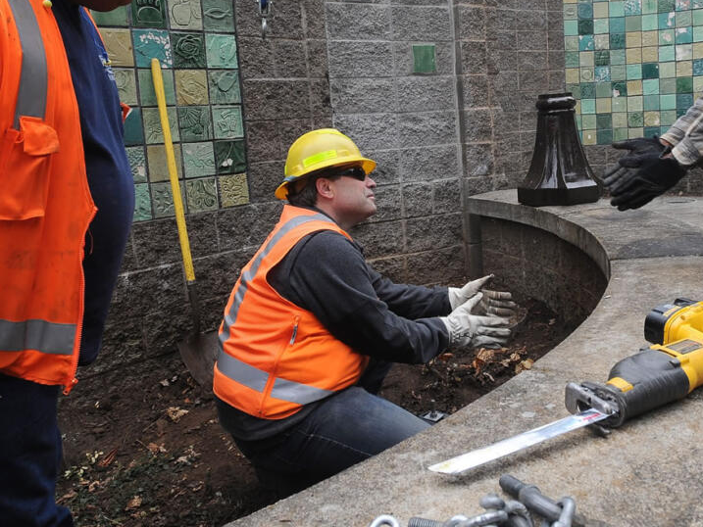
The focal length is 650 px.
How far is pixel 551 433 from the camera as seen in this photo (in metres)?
1.34

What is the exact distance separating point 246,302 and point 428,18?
3374mm

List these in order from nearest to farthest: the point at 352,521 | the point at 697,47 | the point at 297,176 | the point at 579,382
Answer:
1. the point at 352,521
2. the point at 579,382
3. the point at 297,176
4. the point at 697,47

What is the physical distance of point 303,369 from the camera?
2.14 m

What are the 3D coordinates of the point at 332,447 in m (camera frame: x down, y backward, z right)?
(0.57, -2.11, -0.05)

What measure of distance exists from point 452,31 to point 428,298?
291 centimetres

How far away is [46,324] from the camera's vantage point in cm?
146

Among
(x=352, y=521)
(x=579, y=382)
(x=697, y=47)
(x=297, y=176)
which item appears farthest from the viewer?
(x=697, y=47)

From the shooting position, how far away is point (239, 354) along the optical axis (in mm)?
2204

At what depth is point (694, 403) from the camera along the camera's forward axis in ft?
5.01

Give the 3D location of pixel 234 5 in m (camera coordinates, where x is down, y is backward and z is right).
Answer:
(-1.57, -3.89, -0.70)

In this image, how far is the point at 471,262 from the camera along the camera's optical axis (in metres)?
5.23

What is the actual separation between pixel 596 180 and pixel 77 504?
12.5 feet

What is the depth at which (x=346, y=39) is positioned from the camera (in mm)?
4456

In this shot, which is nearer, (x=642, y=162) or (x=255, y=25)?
(x=642, y=162)

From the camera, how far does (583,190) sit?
449 centimetres

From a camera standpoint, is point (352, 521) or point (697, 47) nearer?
point (352, 521)

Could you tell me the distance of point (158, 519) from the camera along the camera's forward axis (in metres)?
2.63

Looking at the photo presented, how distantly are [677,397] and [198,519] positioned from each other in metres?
1.89

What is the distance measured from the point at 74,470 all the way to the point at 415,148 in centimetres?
307

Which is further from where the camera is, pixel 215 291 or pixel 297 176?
pixel 215 291

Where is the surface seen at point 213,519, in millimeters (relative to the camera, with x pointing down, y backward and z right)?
(979, -2638, -523)

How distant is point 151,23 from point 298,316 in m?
2.32
